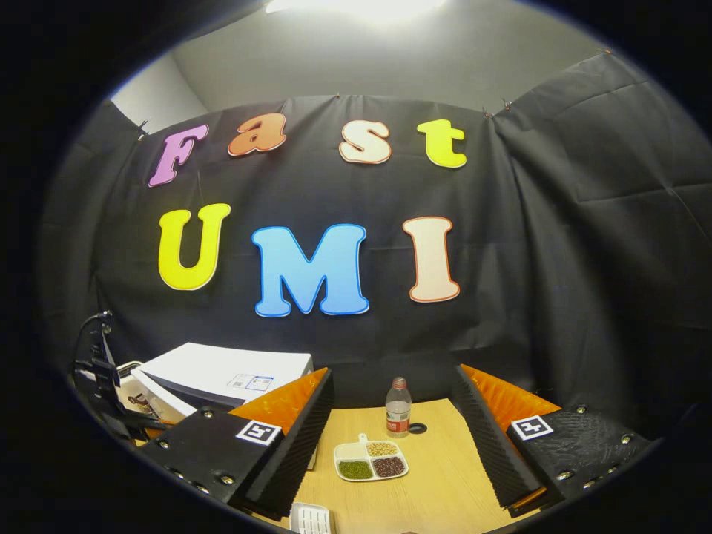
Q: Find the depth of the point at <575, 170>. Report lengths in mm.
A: About 423 mm.
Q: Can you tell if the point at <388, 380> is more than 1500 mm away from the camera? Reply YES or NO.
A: NO
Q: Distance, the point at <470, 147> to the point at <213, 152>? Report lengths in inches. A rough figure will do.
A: Straight line: 38 in.
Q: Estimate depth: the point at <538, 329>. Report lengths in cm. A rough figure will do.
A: About 56 cm from the camera.
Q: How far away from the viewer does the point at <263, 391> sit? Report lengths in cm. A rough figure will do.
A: Its depth is about 36 cm.
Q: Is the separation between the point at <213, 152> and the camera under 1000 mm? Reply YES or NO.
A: YES
